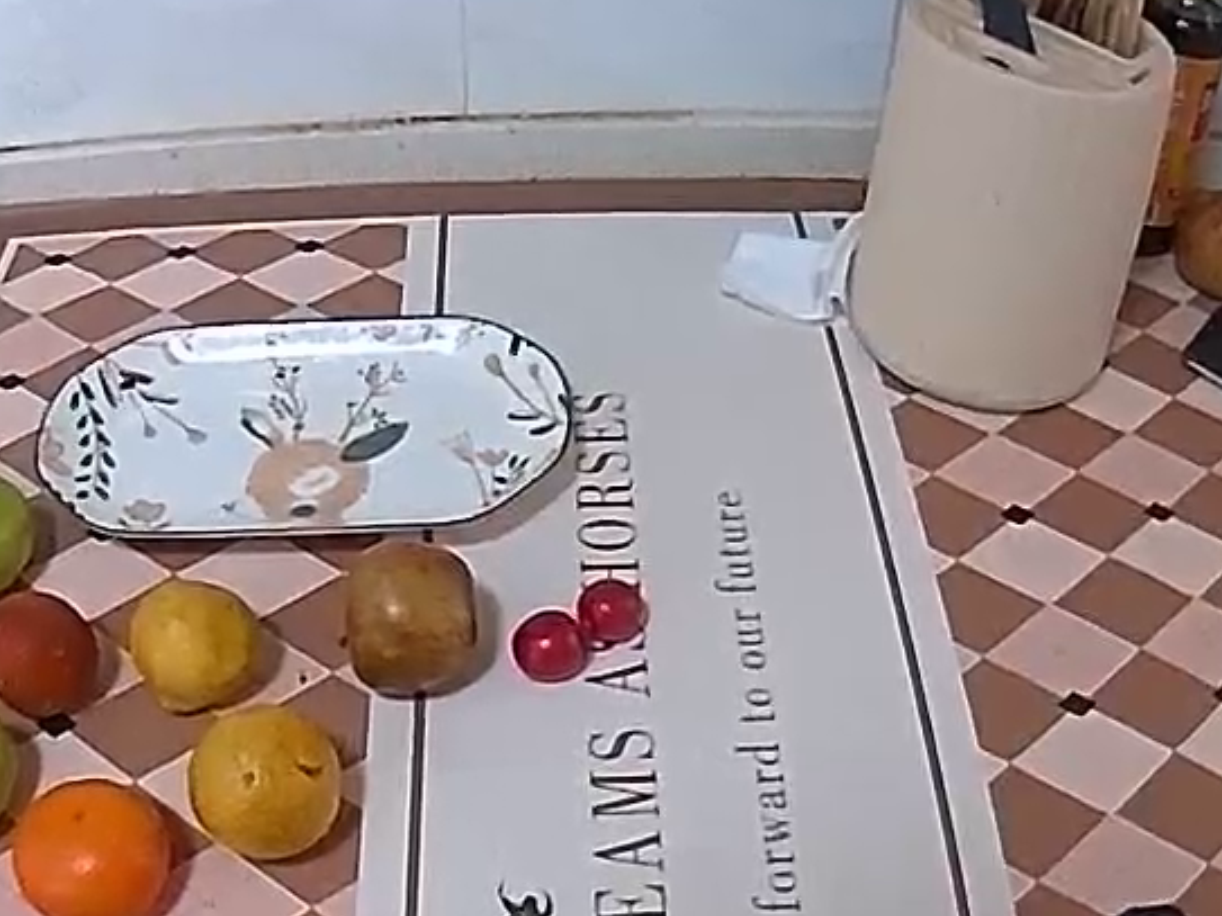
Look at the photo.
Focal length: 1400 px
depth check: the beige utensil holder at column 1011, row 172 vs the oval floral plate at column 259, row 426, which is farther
oval floral plate
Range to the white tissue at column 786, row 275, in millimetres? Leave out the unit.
804
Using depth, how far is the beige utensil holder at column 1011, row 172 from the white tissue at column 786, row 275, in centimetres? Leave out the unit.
19.2
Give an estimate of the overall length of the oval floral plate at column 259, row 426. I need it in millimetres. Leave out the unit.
280
